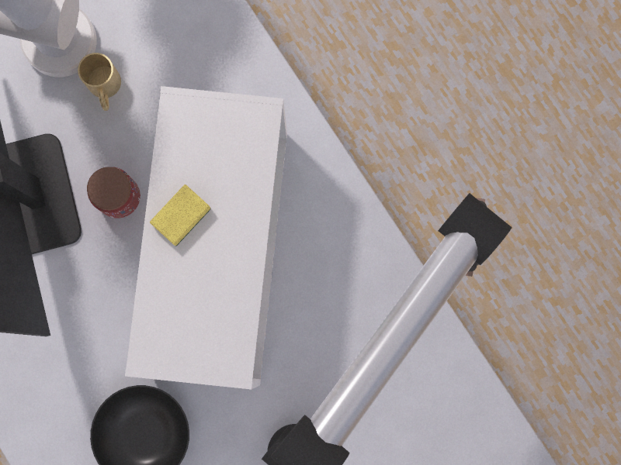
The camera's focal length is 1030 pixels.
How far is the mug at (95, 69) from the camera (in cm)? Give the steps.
Actual span ~ 8.8 cm
Opposite edges: (85, 56), (114, 94)
Span in pixels = sqrt((114 - 85)**2 + (94 - 56)**2) = 48 px
Depth = focal length * actual span / span in pixels = 1030 * 8.8 / 48 = 188.8 cm
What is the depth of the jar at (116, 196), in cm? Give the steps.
Actual span ~ 10.8 cm
Opposite edges: (93, 173), (132, 212)
Span in pixels = sqrt((132 - 93)**2 + (212 - 173)**2) = 55 px
Depth = focal length * actual span / span in pixels = 1030 * 10.8 / 55 = 202.3 cm
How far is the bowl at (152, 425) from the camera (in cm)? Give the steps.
Actual span ~ 17.5 cm
Opposite edges: (91, 425), (188, 425)
Span in pixels = 188 - 91 = 97 px
Depth = focal length * actual span / span in pixels = 1030 * 17.5 / 97 = 185.8 cm
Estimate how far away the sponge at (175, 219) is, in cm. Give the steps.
Actual span ~ 8.4 cm
Opposite edges: (162, 234), (197, 196)
Span in pixels = sqrt((197 - 162)**2 + (234 - 196)**2) = 52 px
Depth = focal length * actual span / span in pixels = 1030 * 8.4 / 52 = 166.4 cm
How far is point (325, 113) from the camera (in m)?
2.76
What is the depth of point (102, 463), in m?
1.86
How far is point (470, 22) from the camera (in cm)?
279.3
